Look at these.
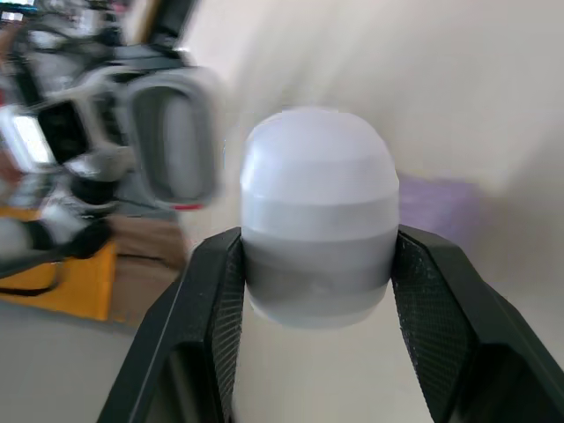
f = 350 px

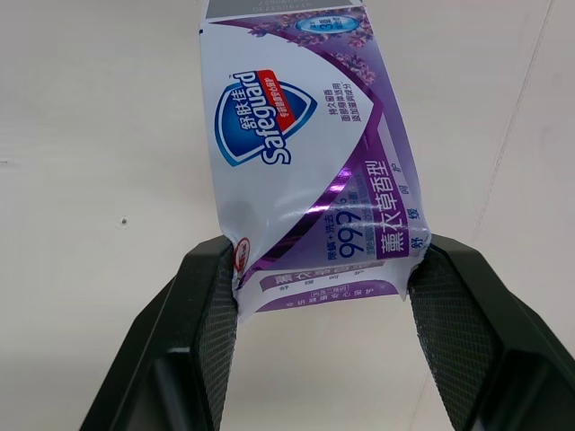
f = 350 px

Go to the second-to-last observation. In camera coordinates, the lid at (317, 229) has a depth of 80 millimeters.
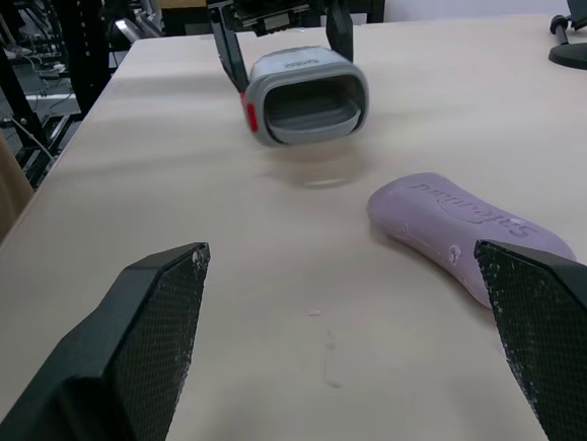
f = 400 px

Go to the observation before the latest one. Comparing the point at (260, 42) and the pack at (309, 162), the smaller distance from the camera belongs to the pack at (309, 162).
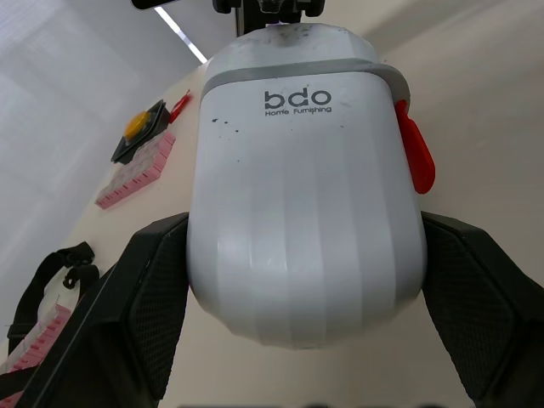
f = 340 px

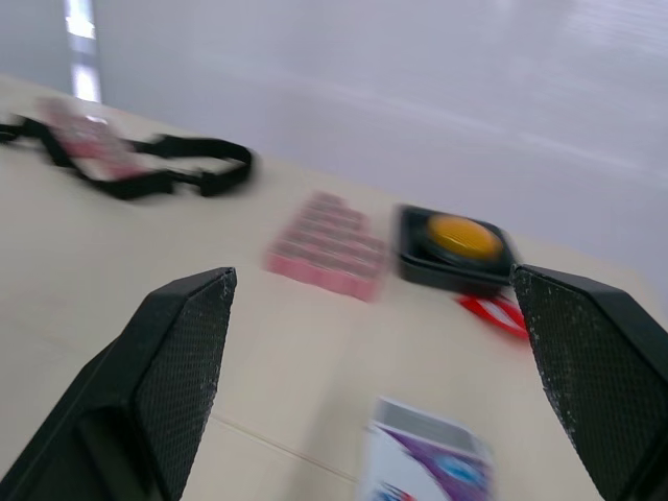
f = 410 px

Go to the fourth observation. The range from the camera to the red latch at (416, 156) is 118 millimeters.
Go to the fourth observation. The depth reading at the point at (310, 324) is 72 millimeters.
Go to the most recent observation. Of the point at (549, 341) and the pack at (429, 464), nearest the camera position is the point at (549, 341).
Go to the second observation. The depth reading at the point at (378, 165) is 84 millimeters.
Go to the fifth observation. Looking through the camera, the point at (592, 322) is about 70 millimeters away.
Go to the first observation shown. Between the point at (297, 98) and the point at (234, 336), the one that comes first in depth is the point at (234, 336).
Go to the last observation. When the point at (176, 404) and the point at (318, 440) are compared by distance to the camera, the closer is the point at (176, 404).
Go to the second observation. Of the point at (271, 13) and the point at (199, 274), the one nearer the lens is the point at (199, 274).
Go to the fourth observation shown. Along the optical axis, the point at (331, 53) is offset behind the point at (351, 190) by 27 millimeters.
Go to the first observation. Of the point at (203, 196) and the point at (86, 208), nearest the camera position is the point at (203, 196).
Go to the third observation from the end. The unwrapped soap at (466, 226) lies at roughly 160 millimeters from the camera.
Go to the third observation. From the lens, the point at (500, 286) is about 90 millimeters away.
